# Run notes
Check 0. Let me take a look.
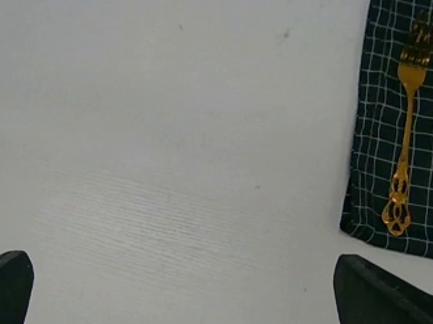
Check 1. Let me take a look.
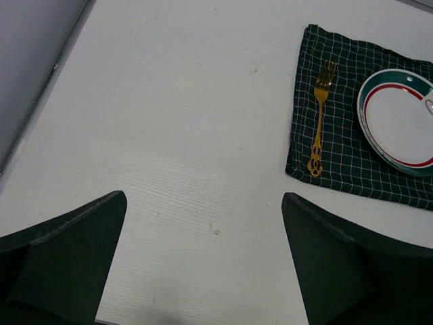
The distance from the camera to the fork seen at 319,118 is 43cm.
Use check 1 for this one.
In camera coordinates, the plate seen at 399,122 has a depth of 45cm.
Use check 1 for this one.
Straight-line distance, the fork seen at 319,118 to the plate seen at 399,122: 15cm.
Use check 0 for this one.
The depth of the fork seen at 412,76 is 47cm.
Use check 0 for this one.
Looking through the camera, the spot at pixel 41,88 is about 43cm away.
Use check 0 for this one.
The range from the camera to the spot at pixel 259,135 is 44cm.
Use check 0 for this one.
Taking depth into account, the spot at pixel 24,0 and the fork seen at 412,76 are 35cm apart.
